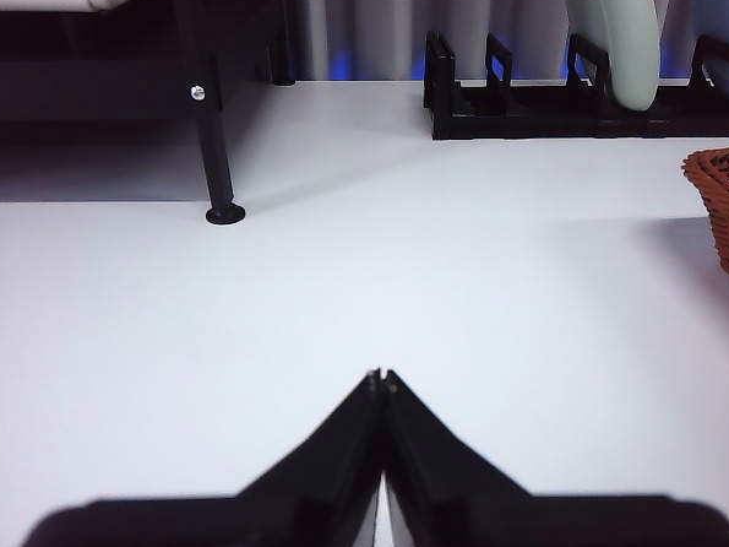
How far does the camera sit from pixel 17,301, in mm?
341
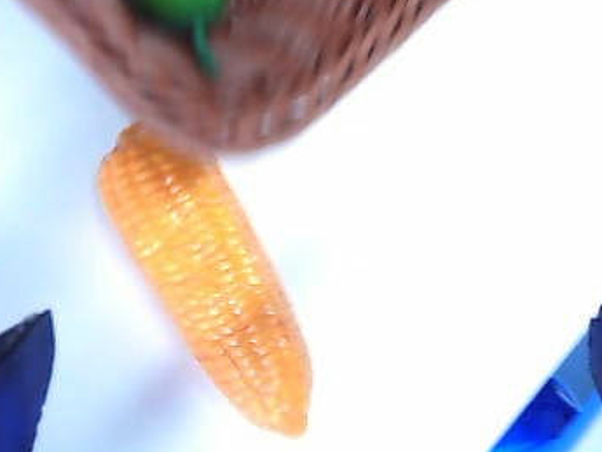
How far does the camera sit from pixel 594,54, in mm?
383
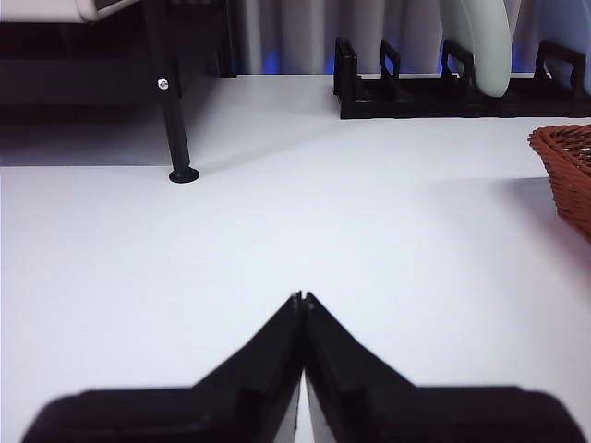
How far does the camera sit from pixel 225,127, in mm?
529
